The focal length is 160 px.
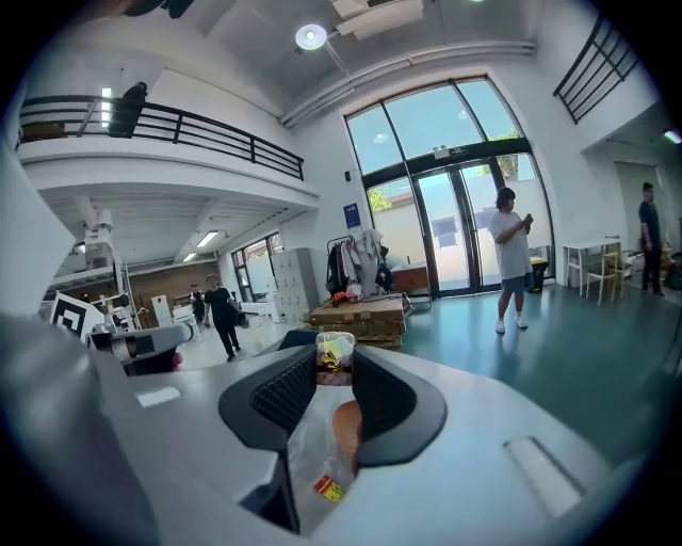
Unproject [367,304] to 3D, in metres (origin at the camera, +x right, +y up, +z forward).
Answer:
(0.385, -0.480, 2.078)

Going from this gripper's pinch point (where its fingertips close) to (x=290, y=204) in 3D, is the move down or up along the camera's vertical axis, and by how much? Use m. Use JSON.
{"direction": "up", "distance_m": 1.190}

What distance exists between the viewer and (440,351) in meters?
1.42

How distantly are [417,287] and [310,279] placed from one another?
215.4 centimetres

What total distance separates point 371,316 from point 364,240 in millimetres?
1332

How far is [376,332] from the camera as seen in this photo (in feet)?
5.98

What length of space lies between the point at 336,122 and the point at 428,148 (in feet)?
6.63

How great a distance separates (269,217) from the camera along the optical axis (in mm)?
3861

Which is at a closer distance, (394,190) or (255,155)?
(255,155)

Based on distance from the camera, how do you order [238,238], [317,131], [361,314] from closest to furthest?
1. [361,314]
2. [317,131]
3. [238,238]

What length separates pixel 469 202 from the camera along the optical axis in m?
2.22

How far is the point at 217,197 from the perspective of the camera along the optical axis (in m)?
1.88

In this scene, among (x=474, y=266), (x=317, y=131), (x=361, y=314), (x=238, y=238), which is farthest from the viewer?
(x=238, y=238)

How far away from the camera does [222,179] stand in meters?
1.59

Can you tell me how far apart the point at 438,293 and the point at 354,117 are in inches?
162.22

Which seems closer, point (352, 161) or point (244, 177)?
point (244, 177)

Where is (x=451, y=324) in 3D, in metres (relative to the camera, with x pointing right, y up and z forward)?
(1.499, -0.750, 1.816)

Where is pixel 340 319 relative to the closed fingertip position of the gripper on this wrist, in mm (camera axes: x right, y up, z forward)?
(39, -587, 1851)

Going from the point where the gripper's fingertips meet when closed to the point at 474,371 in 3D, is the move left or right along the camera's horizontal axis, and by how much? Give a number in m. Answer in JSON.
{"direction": "right", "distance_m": 1.181}

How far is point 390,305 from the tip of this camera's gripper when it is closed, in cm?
193.1

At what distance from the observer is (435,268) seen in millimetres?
2675

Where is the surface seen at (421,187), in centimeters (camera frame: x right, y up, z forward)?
(151.9, 147.0, 256.9)

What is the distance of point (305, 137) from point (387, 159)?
204.3 centimetres

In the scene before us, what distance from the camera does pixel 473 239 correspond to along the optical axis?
2298 mm

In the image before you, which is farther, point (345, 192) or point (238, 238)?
point (238, 238)

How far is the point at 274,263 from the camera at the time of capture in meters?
3.64

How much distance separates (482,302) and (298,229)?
3.88m
